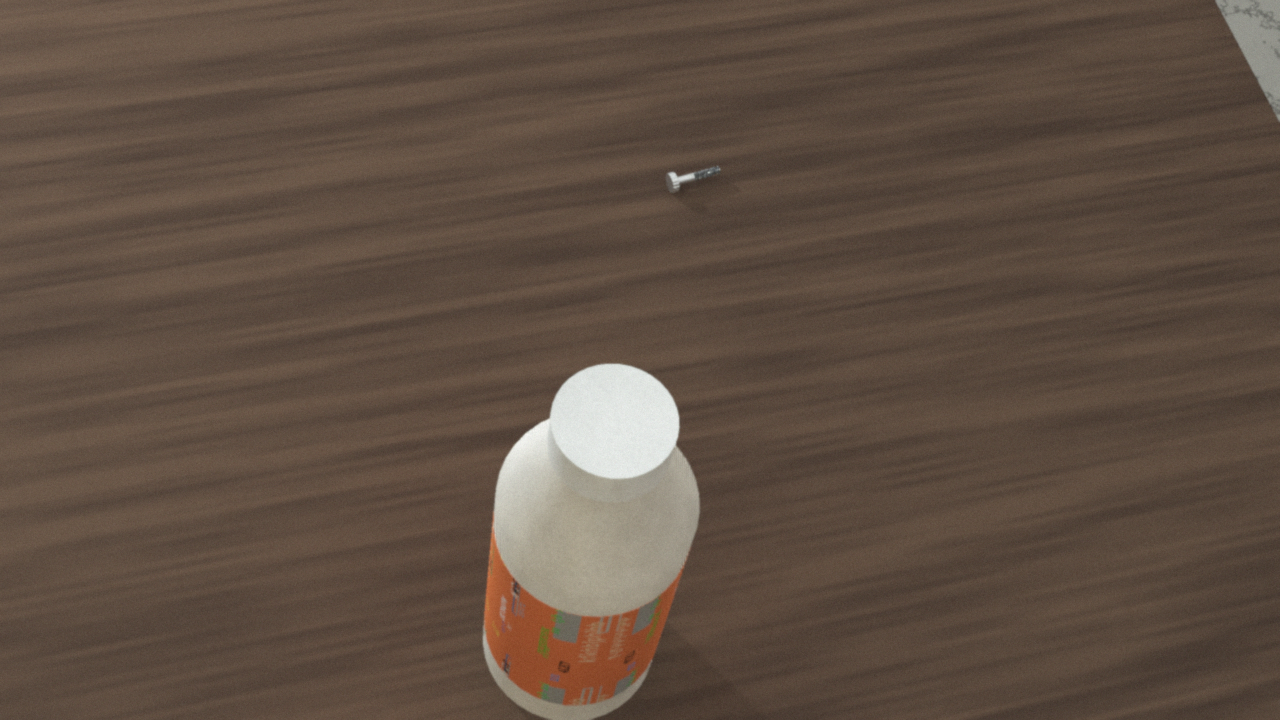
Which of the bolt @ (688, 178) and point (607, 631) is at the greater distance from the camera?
That's the bolt @ (688, 178).
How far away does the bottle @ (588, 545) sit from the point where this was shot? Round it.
It's 16 inches away.
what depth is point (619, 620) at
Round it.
The depth is 17 inches.
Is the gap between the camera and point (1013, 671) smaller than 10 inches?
No
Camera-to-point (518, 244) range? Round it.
Approximately 23 inches.
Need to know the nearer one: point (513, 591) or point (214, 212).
Point (513, 591).
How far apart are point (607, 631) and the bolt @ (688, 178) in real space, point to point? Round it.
Straight line: 8 inches.
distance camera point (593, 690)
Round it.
19 inches from the camera.
